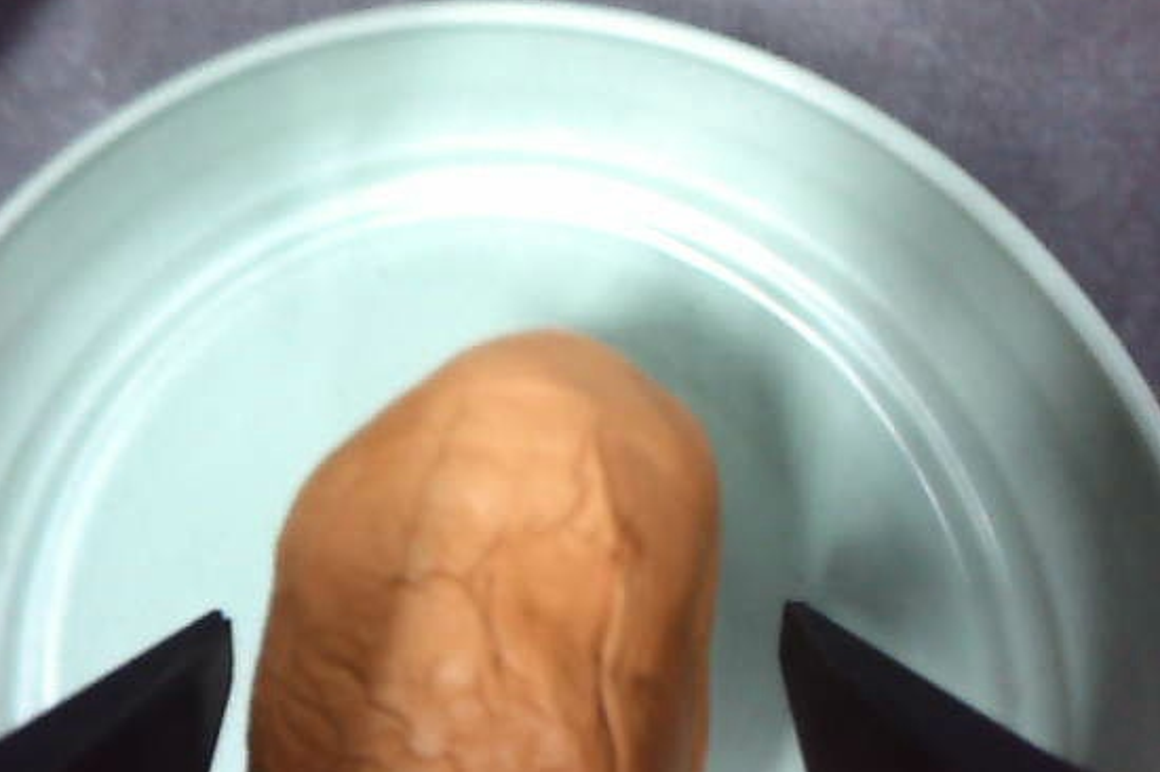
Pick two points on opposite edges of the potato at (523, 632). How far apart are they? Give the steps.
Real size ≈ 4.9 cm
Opposite edges: (269, 617), (707, 644)
Size in pixels = √((707 - 269)² + (644 - 617)²) = 439 px
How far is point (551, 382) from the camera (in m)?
0.103
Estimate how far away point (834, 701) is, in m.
0.108
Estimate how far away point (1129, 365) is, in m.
0.114
